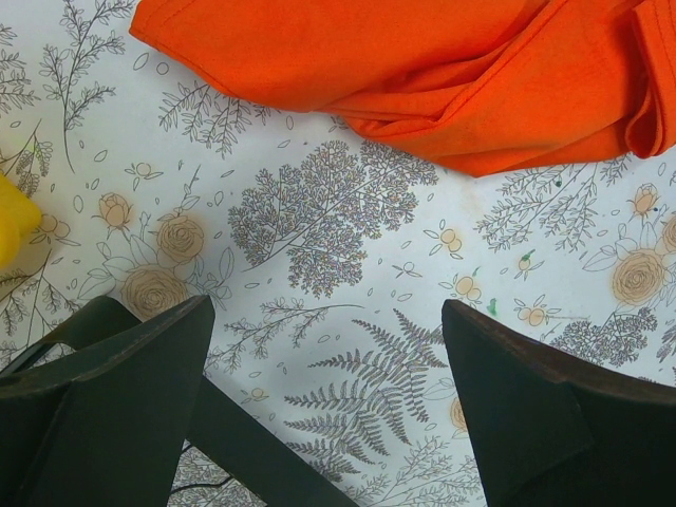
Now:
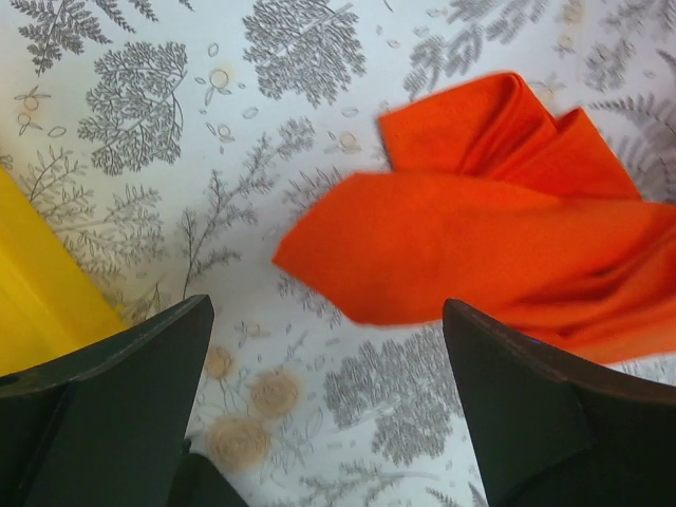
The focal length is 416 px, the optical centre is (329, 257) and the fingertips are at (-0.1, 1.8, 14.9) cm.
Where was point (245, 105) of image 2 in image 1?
out of view
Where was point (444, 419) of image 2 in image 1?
[355, 242]
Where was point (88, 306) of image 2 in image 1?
out of view
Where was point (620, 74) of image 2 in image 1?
out of view
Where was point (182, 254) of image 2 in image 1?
[53, 95]
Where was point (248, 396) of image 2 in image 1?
[154, 243]
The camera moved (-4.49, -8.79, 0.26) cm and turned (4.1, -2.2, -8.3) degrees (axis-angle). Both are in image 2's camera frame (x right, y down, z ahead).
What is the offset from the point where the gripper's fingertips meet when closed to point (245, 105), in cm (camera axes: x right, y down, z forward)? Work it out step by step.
In image 1: out of view, so can't triangulate
Depth by eye ≈ 21.2 cm
Right of the camera = (x - centre x) × depth / focal length = (245 - 329) × 21.2 / 416 = -4.3 cm
Down from the camera = (y - centre y) × depth / focal length = (105 - 257) × 21.2 / 416 = -7.7 cm
Offset = (right, down, depth) - fingertips = (-4.3, -7.7, 21.2) - (-0.1, 1.8, 14.9) = (-4.2, -9.5, 6.3) cm
Between the fingers? no
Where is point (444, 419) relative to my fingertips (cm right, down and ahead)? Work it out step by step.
In image 1: (355, 242)
Lens distortion: small
Corrected for the turn = (355, 242) rotated by (-4.1, 2.2, 8.3) degrees = (371, 277)
Disparity in y = 277 - 419 = -142 px
Pixels from centre = 277 - 257 = 20 px
Depth = (focal length × move down - pixels from centre × move ahead) / disparity = (416 × (-8.79) - 20 × 0.26) / (-142) = (-3656.64 - 5.2) / (-142) = -3661.84 / (-142) = 25.8 cm
Right of the camera ≈ 7.2 cm
Down from the camera ≈ 10.2 cm
Offset = (right, down, depth) - fingertips = (7.2, 10.2, 25.8) - (-0.1, 1.8, 14.9) = (7.3, 8.4, 10.9) cm
Between the fingers? no
